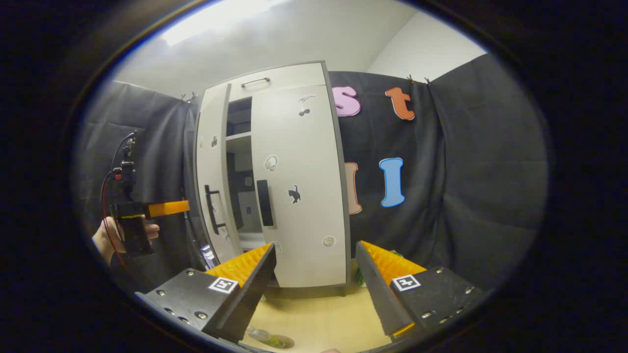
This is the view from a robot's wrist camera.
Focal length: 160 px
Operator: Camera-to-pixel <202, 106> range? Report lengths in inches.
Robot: 18.1 inches
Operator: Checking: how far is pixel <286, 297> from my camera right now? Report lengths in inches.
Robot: 19.4 inches
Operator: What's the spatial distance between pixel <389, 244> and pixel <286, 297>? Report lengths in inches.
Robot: 28.2 inches
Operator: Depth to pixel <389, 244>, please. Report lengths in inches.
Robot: 33.8 inches
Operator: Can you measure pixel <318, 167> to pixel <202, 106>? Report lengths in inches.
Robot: 22.5 inches
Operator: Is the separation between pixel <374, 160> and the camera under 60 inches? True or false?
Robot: true
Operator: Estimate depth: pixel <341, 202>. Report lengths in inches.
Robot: 18.3 inches
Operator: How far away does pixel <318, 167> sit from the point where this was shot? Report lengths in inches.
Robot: 17.9 inches
